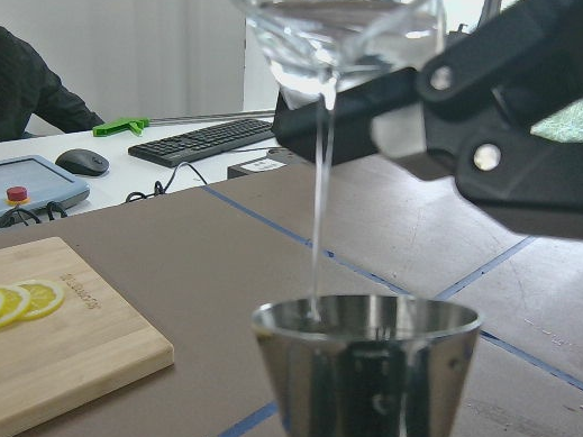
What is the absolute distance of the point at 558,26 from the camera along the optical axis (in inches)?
4.69

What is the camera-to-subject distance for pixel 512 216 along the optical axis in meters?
0.121

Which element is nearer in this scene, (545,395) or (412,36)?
(412,36)

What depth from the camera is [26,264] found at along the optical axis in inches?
20.19

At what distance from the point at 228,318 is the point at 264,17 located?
1.211ft

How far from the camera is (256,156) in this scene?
1.254 m

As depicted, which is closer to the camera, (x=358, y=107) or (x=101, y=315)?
(x=358, y=107)

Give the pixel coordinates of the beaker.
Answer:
[335, 15]

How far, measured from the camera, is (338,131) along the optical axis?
164 millimetres

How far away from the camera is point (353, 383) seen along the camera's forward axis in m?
0.108

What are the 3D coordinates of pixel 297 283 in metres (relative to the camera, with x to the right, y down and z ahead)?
(0.006, 0.068, 0.547)

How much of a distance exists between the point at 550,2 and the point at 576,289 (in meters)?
0.537

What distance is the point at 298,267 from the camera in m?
0.576

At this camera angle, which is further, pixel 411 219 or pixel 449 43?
pixel 411 219

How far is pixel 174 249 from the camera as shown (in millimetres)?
596

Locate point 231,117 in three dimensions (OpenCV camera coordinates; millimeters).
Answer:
(-175, -299, 1556)

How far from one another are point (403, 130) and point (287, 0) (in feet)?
0.165

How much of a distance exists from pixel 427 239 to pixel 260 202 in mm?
237
